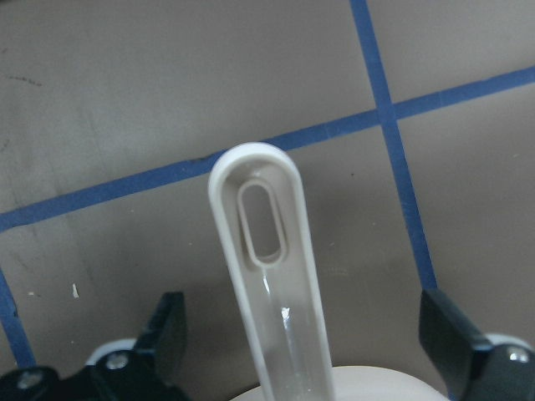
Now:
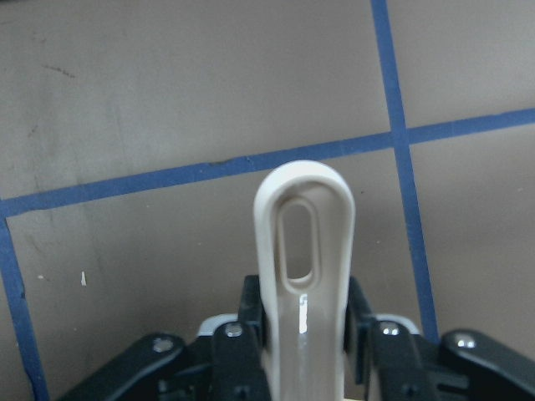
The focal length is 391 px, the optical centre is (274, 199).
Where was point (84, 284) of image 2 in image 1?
[76, 296]
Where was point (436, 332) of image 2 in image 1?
hidden
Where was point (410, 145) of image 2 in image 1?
[398, 121]
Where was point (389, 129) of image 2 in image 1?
[374, 107]
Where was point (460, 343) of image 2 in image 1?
on the gripper
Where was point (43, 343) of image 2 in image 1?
[42, 360]
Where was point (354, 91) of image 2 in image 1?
[333, 70]
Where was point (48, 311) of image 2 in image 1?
[43, 327]
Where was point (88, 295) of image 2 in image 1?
[81, 307]
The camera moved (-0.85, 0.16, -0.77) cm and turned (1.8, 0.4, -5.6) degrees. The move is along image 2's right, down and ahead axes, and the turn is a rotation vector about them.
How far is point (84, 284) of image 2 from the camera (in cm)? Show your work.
Match in image 1: (76, 296)
Lens distortion: small
With the camera's turn undone = (76, 296) rotated by (-1.8, -0.4, 5.6) degrees = (62, 289)
Disparity in x = 62 − 84 = -22 px
Pixels from centre = 62 − 274 = -212 px
Depth = (focal length × move right − pixels from centre × move ahead) / disparity = (391 × (-0.85) − (-212) × (-0.77)) / (-22) = (-332.35 − 163.24) / (-22) = -495.59 / (-22) = 22.5 cm
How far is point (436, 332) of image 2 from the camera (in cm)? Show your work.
Match in image 1: hidden, so can't triangulate
Depth by eye ≈ 24.6 cm
